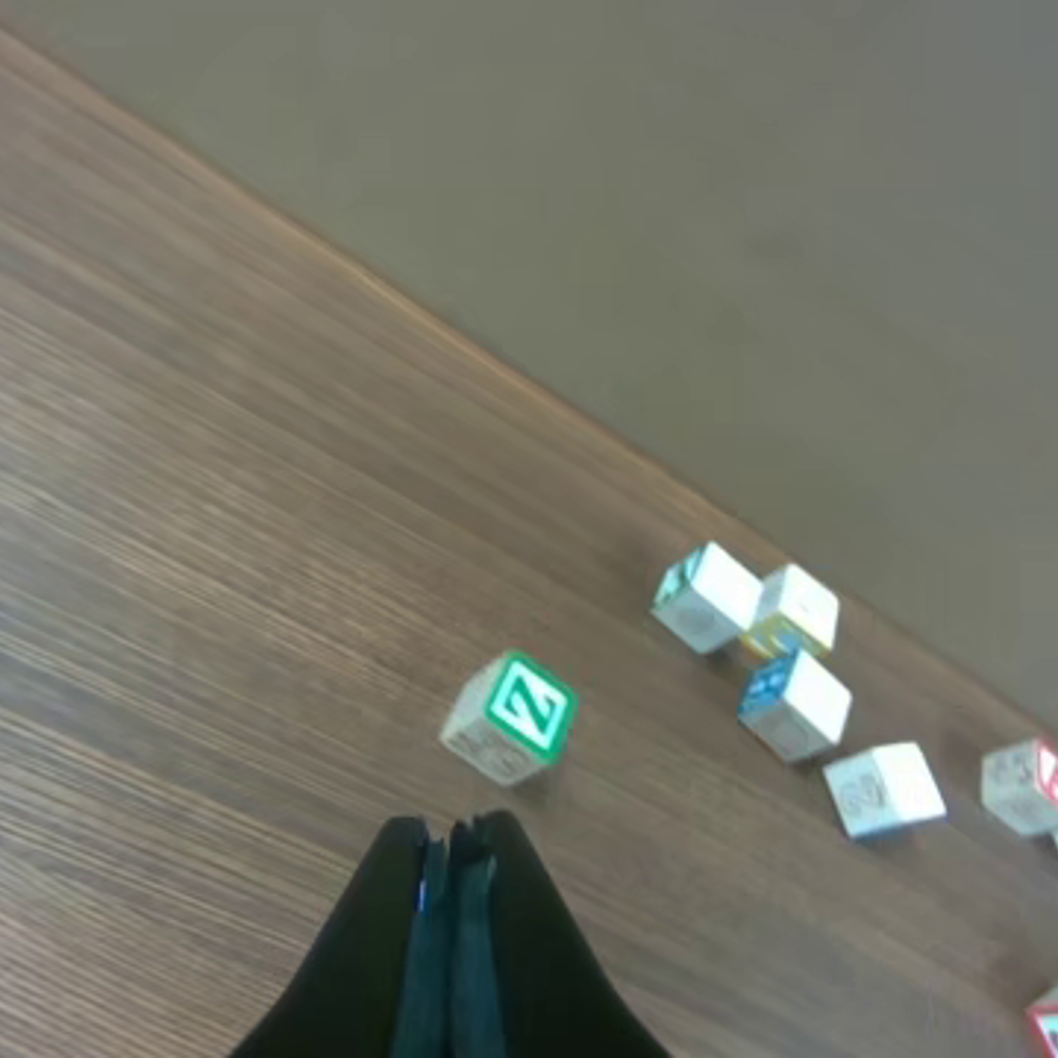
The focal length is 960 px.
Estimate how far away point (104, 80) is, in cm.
40.4
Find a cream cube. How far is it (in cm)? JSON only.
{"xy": [883, 789], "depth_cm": 38.7}
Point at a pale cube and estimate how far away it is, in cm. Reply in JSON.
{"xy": [509, 718], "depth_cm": 31.4}
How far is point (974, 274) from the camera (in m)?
0.350
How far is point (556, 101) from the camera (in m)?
0.352
